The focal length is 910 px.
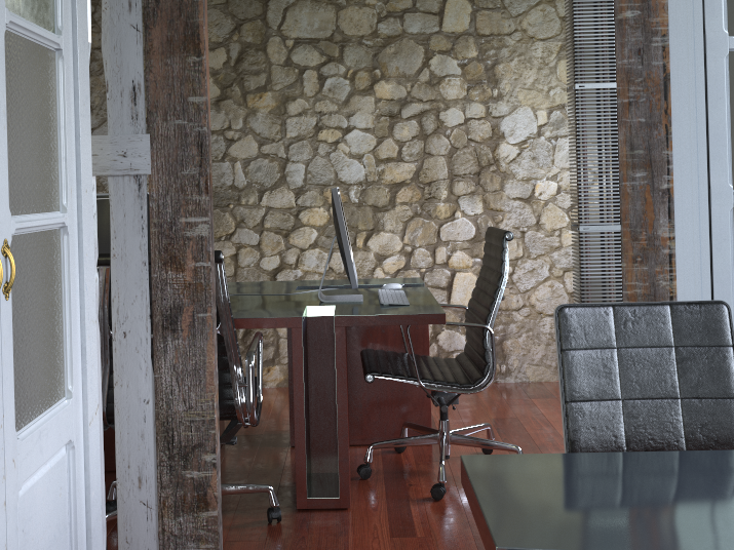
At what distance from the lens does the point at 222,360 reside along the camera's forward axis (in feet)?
10.3

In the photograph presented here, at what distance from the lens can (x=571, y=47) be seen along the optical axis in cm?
255

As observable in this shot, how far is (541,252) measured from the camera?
5.57 m

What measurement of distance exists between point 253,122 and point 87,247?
3.26 metres

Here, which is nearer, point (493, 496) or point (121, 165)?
point (493, 496)

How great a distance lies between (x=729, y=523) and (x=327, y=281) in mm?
3221

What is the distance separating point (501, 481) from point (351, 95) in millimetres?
3963

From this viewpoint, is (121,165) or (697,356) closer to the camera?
(697,356)

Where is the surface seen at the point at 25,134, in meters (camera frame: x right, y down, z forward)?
(-0.75, -0.30, 1.94)

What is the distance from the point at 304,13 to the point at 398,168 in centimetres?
111

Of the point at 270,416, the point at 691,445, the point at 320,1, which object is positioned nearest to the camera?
the point at 691,445

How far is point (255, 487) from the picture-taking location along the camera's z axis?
11.1 feet

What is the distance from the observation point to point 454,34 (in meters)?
5.44

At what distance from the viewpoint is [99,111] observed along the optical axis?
544 cm

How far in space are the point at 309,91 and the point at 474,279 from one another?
4.99 ft

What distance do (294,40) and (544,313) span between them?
2.25 meters

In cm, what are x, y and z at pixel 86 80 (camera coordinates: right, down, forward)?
(-73, -50, 230)

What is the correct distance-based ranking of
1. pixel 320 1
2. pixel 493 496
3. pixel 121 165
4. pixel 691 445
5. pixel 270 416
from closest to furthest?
pixel 493 496, pixel 691 445, pixel 121 165, pixel 270 416, pixel 320 1

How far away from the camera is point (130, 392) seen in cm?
271

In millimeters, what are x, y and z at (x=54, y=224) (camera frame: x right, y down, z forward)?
(-733, -118, 2105)

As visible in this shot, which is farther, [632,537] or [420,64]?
[420,64]

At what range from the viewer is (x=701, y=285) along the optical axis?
2.61m

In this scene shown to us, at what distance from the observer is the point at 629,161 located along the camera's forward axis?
256 cm
